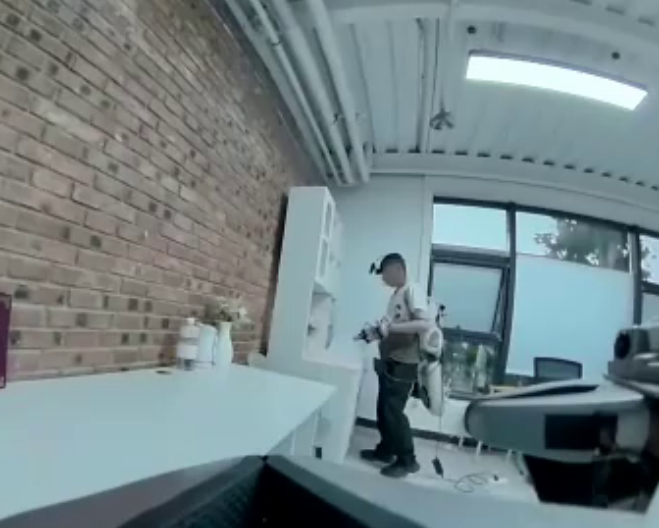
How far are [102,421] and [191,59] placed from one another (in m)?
1.320

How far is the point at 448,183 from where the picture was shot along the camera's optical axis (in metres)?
3.183

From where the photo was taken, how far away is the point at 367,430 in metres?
2.619

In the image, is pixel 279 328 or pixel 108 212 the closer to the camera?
pixel 108 212

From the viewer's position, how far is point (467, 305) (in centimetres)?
306.5

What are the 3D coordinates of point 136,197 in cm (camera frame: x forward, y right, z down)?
(82.1, -60.5, -23.6)

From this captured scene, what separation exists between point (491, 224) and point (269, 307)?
2.569 m

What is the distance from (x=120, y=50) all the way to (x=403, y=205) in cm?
277.8

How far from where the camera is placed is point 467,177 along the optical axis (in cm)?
309.3

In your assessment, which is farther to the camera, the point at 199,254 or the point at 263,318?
the point at 263,318

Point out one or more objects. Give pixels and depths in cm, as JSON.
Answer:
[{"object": "desk", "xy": [112, 422], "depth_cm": 41.6}]

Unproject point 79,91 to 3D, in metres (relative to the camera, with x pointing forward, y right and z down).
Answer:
(0.581, -0.637, -0.508)

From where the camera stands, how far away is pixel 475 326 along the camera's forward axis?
9.870 feet

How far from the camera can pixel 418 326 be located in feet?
6.393

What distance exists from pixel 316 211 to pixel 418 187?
162.6cm

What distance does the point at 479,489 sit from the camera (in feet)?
5.645

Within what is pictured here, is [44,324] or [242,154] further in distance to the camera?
[242,154]

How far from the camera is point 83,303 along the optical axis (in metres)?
0.633
